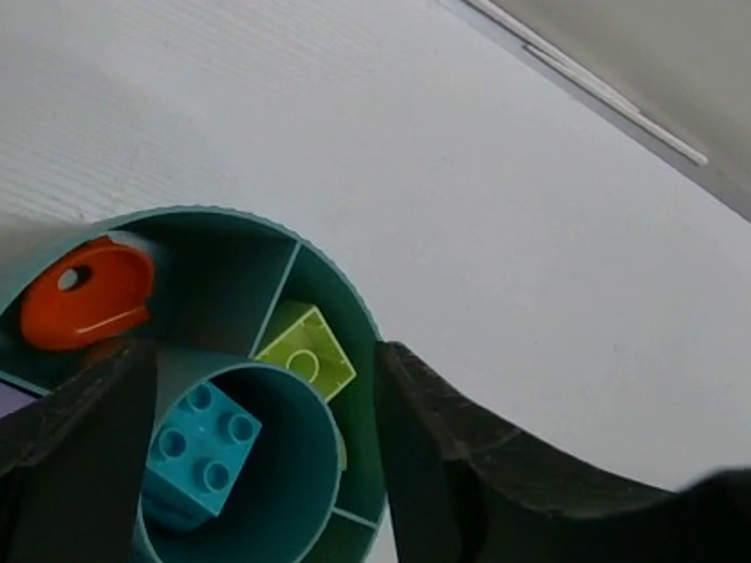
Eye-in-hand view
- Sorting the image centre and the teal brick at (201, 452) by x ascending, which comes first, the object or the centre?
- the object
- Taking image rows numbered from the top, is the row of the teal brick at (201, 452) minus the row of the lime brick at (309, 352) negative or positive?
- positive
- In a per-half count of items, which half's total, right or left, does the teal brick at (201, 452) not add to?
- right
